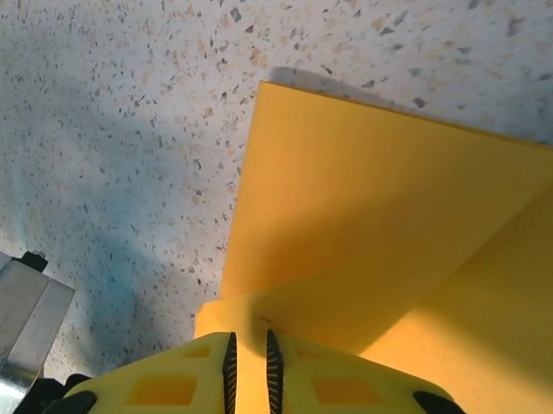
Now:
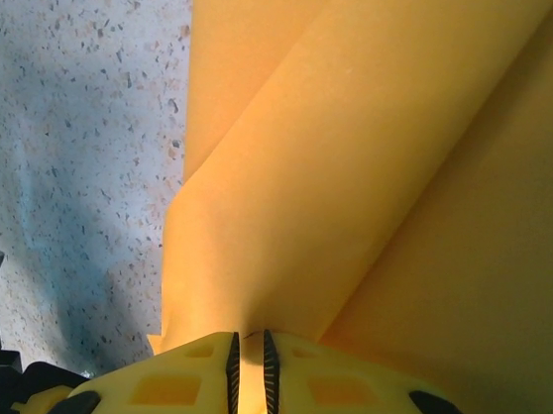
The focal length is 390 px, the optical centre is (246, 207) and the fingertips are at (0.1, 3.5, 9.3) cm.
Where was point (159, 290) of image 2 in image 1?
[180, 306]
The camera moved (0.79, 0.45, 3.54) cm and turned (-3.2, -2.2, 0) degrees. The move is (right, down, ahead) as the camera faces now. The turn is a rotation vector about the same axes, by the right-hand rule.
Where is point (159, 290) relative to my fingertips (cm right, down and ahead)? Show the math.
Same point in image 1: (180, 306)
Lens distortion: small
Without the rotation = (180, 306) rotated by (3.2, 2.2, 0) degrees = (196, 283)
Disparity in x = 196 − 159 = 37 px
Pixels from centre = 196 − 246 = -50 px
Depth = (focal length × move right − pixels from centre × move ahead) ÷ disparity = (390 × 0.79 − (-50) × 3.54) ÷ 37 = (308.1 − (-177)) ÷ 37 = 485.1 ÷ 37 = 13.1 cm
Right of the camera = (x − centre x) × depth ÷ focal length = (159 − 246) × 13.1 ÷ 390 = -2.9 cm
Down from the camera = (y − centre y) × depth ÷ focal length = (290 − 207) × 13.1 ÷ 390 = 2.8 cm
From the fingertips = (right, down, depth) − fingertips = (-2.9, 2.8, 13.1) − (0.1, 3.5, 9.3) = (-3.0, -0.7, 3.8) cm
Between the fingers? no
